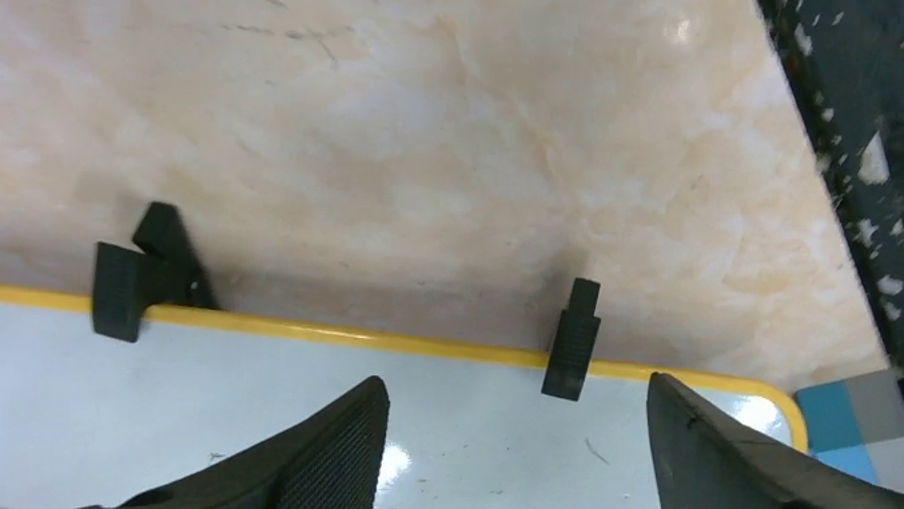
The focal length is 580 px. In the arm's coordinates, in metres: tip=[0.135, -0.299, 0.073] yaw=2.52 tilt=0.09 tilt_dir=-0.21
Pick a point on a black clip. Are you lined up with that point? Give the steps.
Black clip: pixel (152, 277)
Where the gripper would land: (534, 221)
Gap right in the picture ~ -0.121 m
Gap up in the picture ~ -0.008 m
Picture right, in the arm's axes = (cos(yaw), sin(yaw)) = (cos(2.52), sin(2.52)) = (-0.813, 0.582)
Picture up, in the arm's axes = (-sin(yaw), cos(yaw)) = (-0.582, -0.813)
Move = gap right * picture right + gap up * picture up = -0.121 * (-0.813, 0.582) + (-0.008) * (-0.582, -0.813) = (0.103, -0.064) m
Goal = tip + move = (0.135, -0.299) + (0.103, -0.064) = (0.238, -0.363) m
Distance to move = sqrt(0.103**2 + (-0.064)**2) = 0.121 m
Lined up (within 0.02 m)? 0.121 >= 0.02, so no
